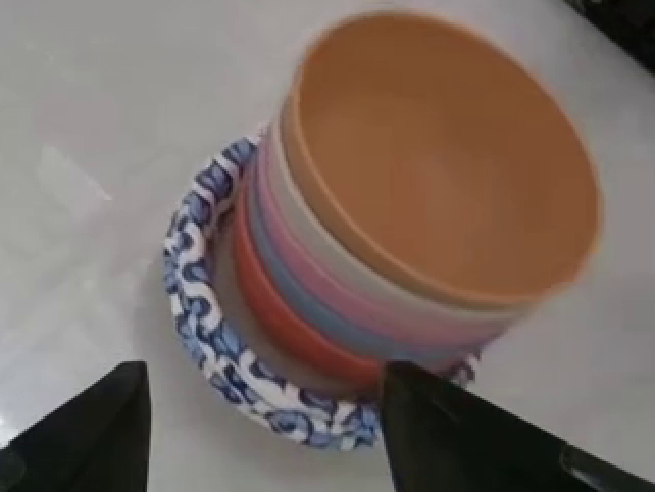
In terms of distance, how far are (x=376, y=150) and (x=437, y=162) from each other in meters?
0.03

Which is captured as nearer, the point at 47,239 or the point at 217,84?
the point at 47,239

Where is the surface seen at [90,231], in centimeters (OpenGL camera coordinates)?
(-14.1, 0.9, -37.8)

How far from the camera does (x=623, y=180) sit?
2.066ft

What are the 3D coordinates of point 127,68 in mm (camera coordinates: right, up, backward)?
(-140, 125, -452)

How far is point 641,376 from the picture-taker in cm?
51.7

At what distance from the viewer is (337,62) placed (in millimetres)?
310

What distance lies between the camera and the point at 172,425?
1.128 feet

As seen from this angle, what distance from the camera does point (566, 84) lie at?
0.67 meters

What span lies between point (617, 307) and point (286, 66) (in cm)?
31.1

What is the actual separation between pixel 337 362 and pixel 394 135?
0.12 metres

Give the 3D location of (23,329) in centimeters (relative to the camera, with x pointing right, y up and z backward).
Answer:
(-16.3, -4.5, -33.2)

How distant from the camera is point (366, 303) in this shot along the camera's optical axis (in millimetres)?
273

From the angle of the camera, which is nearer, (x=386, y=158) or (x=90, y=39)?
(x=386, y=158)

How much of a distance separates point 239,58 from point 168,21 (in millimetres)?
60

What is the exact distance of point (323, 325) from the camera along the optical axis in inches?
11.55

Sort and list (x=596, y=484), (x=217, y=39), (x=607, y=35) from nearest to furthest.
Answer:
(x=596, y=484)
(x=217, y=39)
(x=607, y=35)

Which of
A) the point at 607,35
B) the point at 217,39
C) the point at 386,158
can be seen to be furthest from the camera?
the point at 607,35

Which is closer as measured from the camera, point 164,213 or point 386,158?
point 386,158

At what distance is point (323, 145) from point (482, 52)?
9.1cm

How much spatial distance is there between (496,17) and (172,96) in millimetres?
366

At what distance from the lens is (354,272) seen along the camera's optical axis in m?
0.26

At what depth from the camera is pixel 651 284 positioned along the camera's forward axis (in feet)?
1.88
